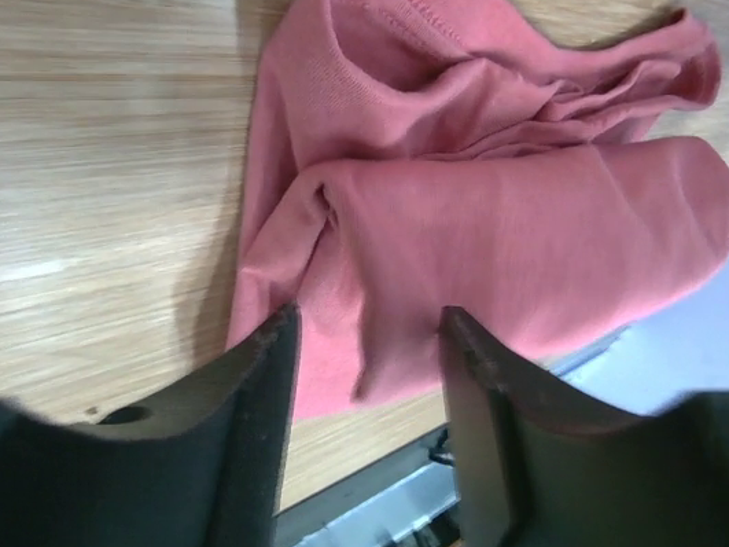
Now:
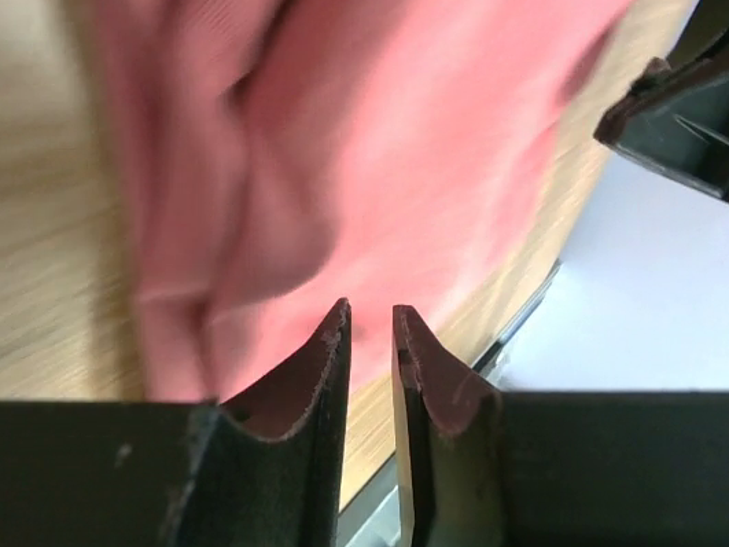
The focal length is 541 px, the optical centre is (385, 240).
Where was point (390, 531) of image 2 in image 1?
[400, 519]
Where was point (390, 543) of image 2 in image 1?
[398, 532]
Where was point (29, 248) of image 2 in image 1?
[221, 132]
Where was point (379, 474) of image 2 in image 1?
[401, 453]
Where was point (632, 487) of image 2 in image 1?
on the gripper
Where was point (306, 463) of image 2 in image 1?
on the gripper
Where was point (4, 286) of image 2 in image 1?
[200, 153]
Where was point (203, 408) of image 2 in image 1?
on the gripper
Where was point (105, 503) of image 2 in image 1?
on the gripper
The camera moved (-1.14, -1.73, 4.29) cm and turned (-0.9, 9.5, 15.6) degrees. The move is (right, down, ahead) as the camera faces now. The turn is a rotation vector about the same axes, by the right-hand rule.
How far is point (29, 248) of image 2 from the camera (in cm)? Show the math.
In image 1: (221, 132)
Lens distortion: small
With the camera's turn undone = (221, 132) rotated by (0.9, -9.5, -15.6) degrees = (91, 180)
Parallax in y = 180 − 248 = -68 px
Pixels from centre = 180 − 240 = -60 px
Depth = (focal length × move down − pixels from centre × move ahead) ÷ parallax = (541 × (-1.73) − (-60) × 4.29) ÷ (-68) = (-935.93 − (-257.4)) ÷ (-68) = -678.53 ÷ (-68) = 10.0 cm
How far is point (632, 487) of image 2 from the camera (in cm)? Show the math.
In image 1: it moves with the camera, so can't triangulate
Depth by eye ≈ 3.1 cm
